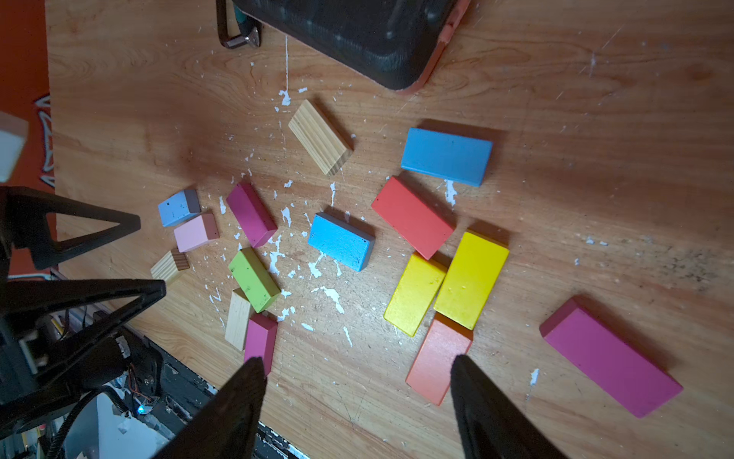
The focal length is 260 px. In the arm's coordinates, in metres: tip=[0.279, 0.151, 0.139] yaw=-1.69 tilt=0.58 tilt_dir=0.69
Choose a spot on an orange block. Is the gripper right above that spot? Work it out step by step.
Orange block: at (431, 357)
Going straight down, the gripper lands at: (424, 283)
Offset right in the picture ~ 0.006 m
Offset up in the picture ~ -0.054 m
Picture right, in the arm's axes = (cos(yaw), sin(yaw)) = (cos(-1.69), sin(-1.69)) = (-0.119, -0.993)
Picture up, in the arm's axes = (-sin(yaw), cos(yaw)) = (0.993, -0.119)
Move = offset right * picture right + offset up * picture up = 0.006 * (-0.119, -0.993) + (-0.054) * (0.993, -0.119) = (-0.054, 0.000) m
Target = tip + move = (0.279, 0.151) + (-0.054, 0.000) = (0.225, 0.151) m
Distance to move = sqrt((-0.054)**2 + 0.000**2) = 0.054 m
Lined up (within 0.02 m)? 0.054 >= 0.02, so no
